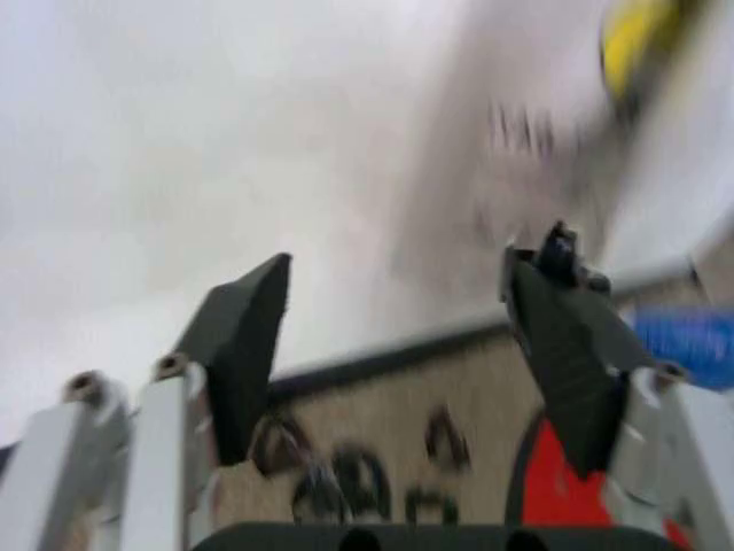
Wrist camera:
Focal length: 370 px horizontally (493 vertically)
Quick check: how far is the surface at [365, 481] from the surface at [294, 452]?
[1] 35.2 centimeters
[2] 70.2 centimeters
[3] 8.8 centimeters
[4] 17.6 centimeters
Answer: 3
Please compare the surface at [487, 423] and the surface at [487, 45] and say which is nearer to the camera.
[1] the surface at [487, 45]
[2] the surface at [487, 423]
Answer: 1
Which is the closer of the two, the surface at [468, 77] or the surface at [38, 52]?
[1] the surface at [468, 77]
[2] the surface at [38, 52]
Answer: 2
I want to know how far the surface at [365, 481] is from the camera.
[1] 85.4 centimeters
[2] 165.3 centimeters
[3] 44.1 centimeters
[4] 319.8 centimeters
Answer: 3
